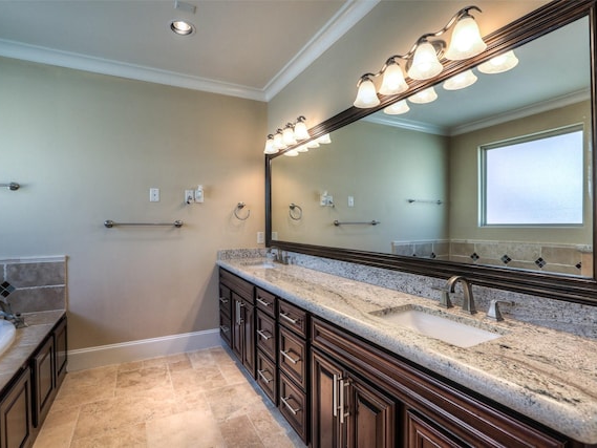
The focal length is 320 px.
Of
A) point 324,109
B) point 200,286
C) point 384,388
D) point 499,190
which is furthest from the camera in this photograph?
point 200,286

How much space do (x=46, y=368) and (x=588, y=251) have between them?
9.27ft

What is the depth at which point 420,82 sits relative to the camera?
1580mm

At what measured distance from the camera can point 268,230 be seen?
325cm

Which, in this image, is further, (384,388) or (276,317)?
(276,317)

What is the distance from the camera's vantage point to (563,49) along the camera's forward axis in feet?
3.63

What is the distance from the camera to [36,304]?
239 centimetres

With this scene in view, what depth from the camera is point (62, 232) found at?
2480 millimetres

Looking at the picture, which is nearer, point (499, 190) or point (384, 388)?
point (384, 388)

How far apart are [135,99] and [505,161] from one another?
110 inches

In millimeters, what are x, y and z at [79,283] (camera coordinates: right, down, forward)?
(-1797, 490, 2532)

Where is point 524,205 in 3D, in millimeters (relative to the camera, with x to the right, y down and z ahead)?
(869, -73, 1251)

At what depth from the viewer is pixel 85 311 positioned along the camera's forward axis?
8.39 feet

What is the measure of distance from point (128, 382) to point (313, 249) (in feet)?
5.72

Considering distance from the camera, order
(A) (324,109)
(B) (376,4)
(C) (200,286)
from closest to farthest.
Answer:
1. (B) (376,4)
2. (A) (324,109)
3. (C) (200,286)

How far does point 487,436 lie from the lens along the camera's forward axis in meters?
0.80

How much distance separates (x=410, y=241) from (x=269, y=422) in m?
1.37

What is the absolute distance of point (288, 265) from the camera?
8.98 feet

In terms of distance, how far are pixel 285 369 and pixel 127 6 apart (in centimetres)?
237

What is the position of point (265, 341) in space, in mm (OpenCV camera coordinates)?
(-210, 751, 2016)

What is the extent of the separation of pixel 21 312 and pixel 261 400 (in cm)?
195

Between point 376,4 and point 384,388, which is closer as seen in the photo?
point 384,388

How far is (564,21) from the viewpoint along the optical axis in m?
1.08
